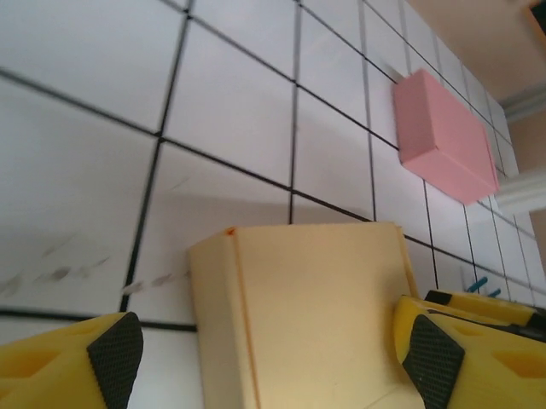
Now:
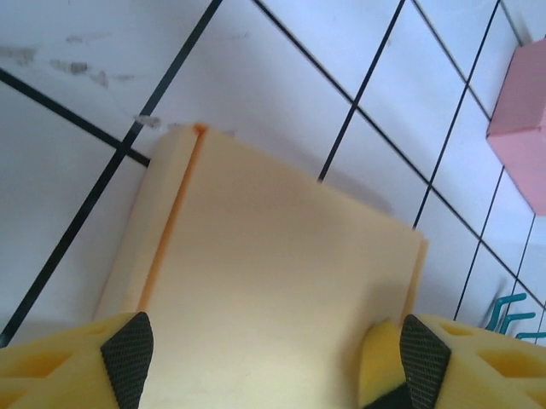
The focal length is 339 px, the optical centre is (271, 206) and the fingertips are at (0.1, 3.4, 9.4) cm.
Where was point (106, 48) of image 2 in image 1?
[77, 245]
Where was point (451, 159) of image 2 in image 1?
[384, 185]
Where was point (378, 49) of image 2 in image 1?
[293, 138]
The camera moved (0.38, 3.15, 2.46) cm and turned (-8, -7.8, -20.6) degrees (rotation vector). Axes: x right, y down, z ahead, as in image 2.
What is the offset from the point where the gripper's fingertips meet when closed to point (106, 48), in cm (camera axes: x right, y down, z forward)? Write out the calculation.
In image 1: (77, 245)
Lens distortion: small
Corrected for the turn = (77, 245) rotated by (8, 7.8, 20.6) degrees = (139, 139)
Shift in y = 139 - 48 = 91 px
Pixels from centre = 139 - 206 = -67 px
Depth = (focal length × move down - pixels from centre × move ahead) / shift = (339 × 3.15 - (-67) × 2.46) / 91 = (1067.85 - (-164.82)) / 91 = 1232.67 / 91 = 13.5 cm
Right of the camera = (x - centre x) × depth / focal length = (106 - 271) × 13.5 / 339 = -6.6 cm
Down from the camera = (y - centre y) × depth / focal length = (48 - 206) × 13.5 / 339 = -6.3 cm
Offset = (right, down, depth) - fingertips = (-6.6, -6.3, 13.5) - (0.1, 3.4, 9.4) = (-6.7, -9.7, 4.1) cm
Would the fingertips close on that exact spot? no
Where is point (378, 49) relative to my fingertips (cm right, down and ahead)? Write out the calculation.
In image 1: (293, 138)
Lens distortion: small
Corrected for the turn = (293, 138) rotated by (8, 7.8, 20.6) degrees = (374, 107)
Shift in y = 107 - 49 = 58 px
Pixels from centre = 107 - 206 = -99 px
Depth = (focal length × move down - pixels from centre × move ahead) / shift = (339 × 3.15 - (-99) × 2.46) / 58 = (1067.85 - (-243.54)) / 58 = 1311.39 / 58 = 22.6 cm
Right of the camera = (x - centre x) × depth / focal length = (378 - 271) × 22.6 / 339 = 7.1 cm
Down from the camera = (y - centre y) × depth / focal length = (49 - 206) × 22.6 / 339 = -10.5 cm
Offset = (right, down, depth) - fingertips = (7.1, -10.5, 22.6) - (0.1, 3.4, 9.4) = (7.0, -13.9, 13.2) cm
Would the fingertips close on that exact spot? no
